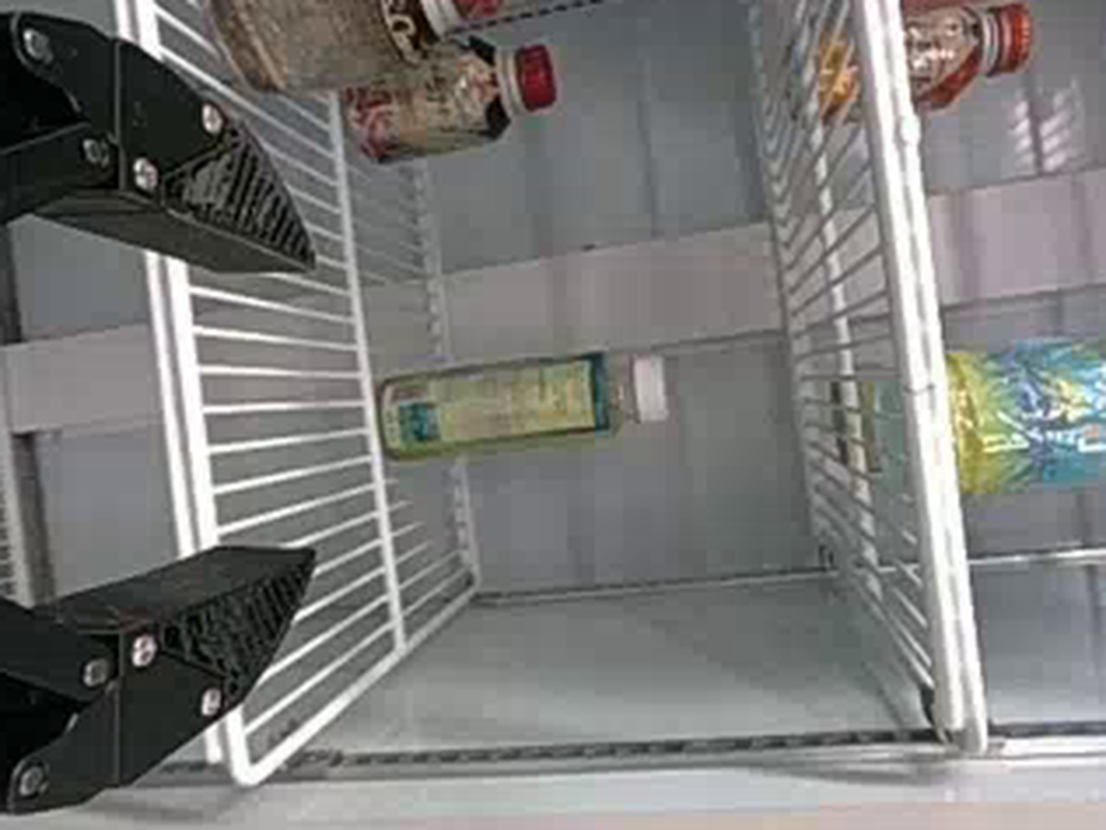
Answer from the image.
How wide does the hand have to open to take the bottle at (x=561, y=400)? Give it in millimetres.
I'd put it at 50 mm.
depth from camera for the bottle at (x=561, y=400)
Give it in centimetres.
It's roughly 44.5 cm from the lens.
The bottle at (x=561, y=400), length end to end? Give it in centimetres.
Around 17.9 cm, longest side.
